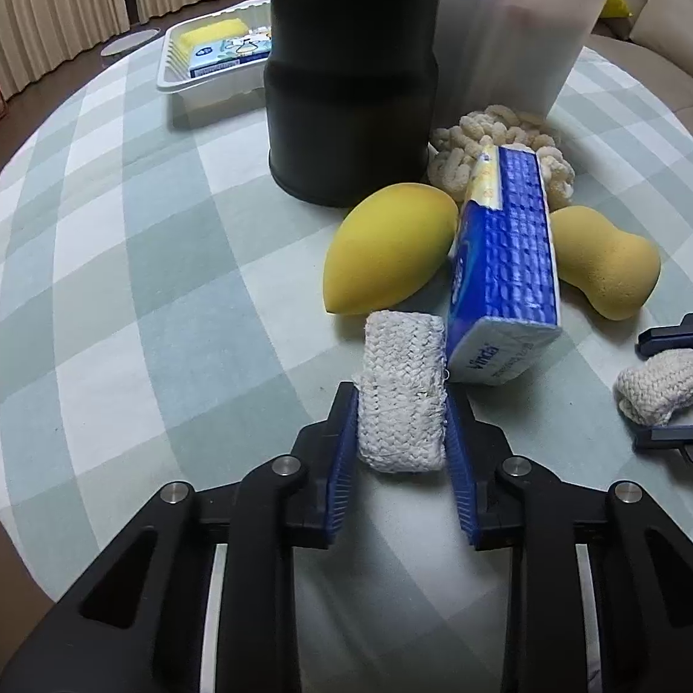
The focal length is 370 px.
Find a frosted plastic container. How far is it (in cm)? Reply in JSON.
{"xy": [517, 29], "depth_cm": 12.9}
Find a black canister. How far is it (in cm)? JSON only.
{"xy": [351, 78], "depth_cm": 12.0}
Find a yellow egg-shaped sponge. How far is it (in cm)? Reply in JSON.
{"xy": [390, 259], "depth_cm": 11.9}
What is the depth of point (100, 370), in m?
0.117
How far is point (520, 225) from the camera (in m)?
0.103
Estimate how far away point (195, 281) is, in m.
0.143
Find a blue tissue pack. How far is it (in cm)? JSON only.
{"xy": [502, 253], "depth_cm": 9.8}
